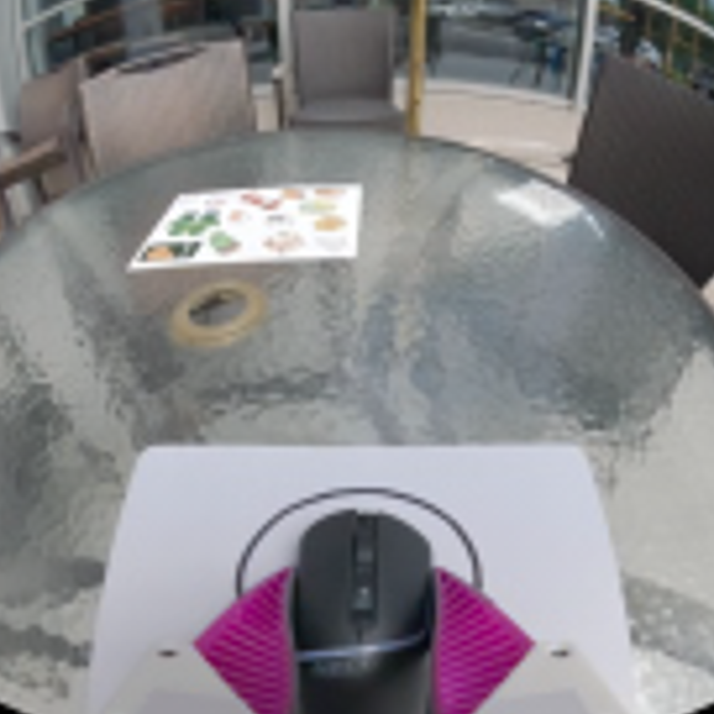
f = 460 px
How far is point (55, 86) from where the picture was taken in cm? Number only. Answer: 191.7
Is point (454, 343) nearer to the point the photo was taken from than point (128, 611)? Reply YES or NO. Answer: NO
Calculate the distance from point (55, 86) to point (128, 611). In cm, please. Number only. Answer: 303.3
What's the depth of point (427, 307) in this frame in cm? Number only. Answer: 34.4
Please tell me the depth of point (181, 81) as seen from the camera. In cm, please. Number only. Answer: 105.3
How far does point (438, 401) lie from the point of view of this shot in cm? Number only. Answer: 27.7
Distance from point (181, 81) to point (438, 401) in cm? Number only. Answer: 125.0
